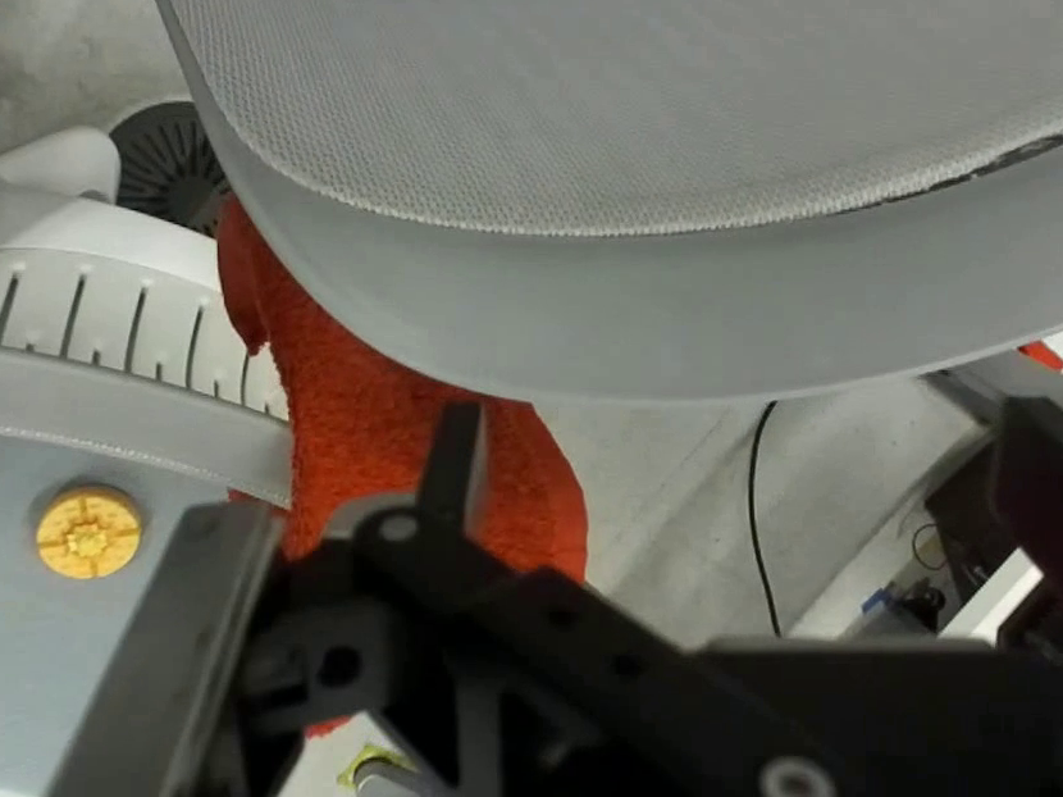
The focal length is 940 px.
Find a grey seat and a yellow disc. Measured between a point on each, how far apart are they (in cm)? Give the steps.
Grey seat: pixel (735, 135), depth ≈ 27.0 cm
Yellow disc: pixel (92, 523), depth ≈ 72.2 cm
Difference in the image plane ≈ 46.4 cm
Depth difference = 72.2 - 27.0 = 45.2 cm
Total distance = √(difference in the image plane² + depth difference²) = √(46.4² + 45.2²) = 64.8 cm
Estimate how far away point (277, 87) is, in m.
0.251
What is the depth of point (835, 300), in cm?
24.4
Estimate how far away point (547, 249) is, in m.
0.237
